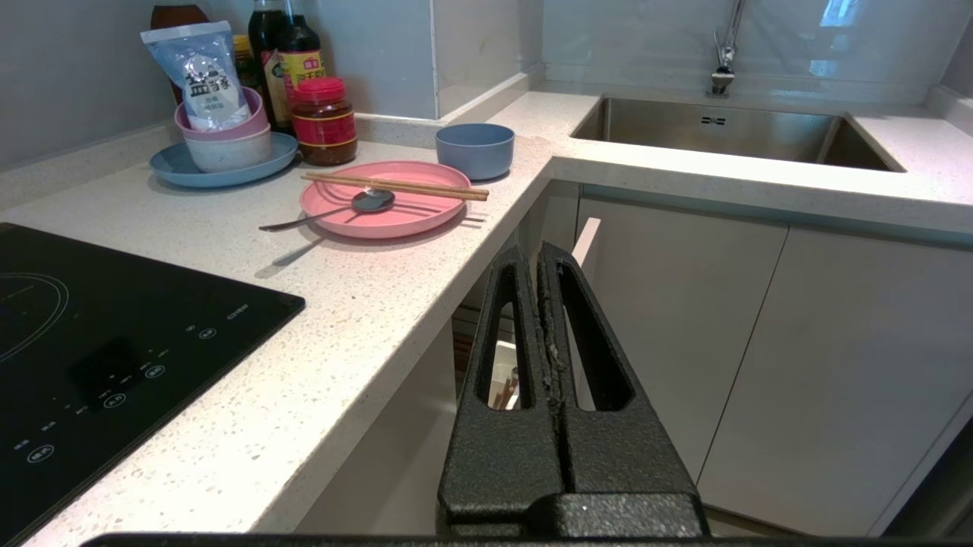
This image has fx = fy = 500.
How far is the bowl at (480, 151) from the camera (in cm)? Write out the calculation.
True span ≈ 10.6 cm
Edge pixels: (437, 153), (513, 150)
Span in pixels = √((513 - 437)² + (153 - 150)²) = 76 px
Depth = focal length × true span / span in pixels = 500 × 10.6 / 76 = 69.7 cm
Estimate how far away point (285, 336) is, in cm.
40.2
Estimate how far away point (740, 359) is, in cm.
88.2
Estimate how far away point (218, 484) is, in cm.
28.9
